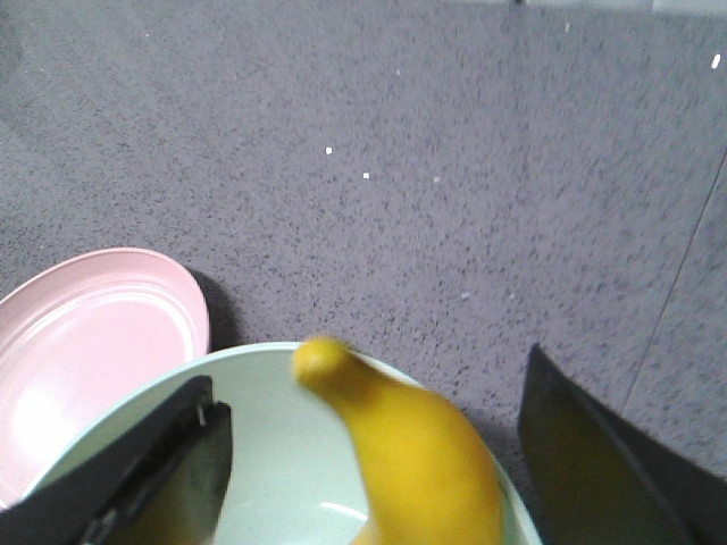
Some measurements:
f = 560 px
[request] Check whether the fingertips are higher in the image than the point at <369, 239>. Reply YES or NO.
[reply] NO
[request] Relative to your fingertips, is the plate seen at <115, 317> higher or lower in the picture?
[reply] higher
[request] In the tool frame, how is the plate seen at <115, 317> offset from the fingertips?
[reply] left 169 mm, down 98 mm, forward 242 mm
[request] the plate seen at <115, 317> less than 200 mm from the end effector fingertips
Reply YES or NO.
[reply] NO
